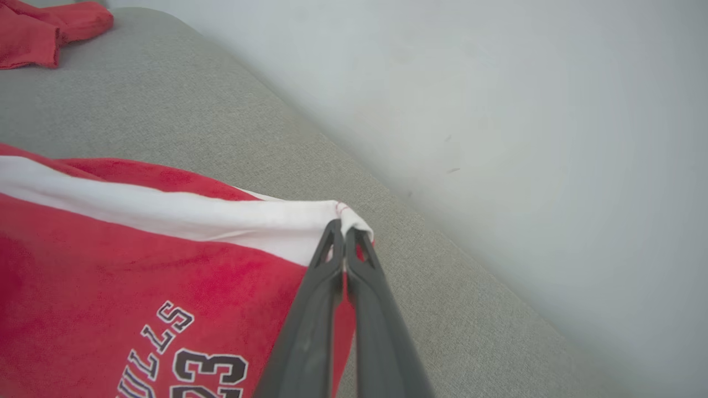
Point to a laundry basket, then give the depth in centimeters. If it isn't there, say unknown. unknown
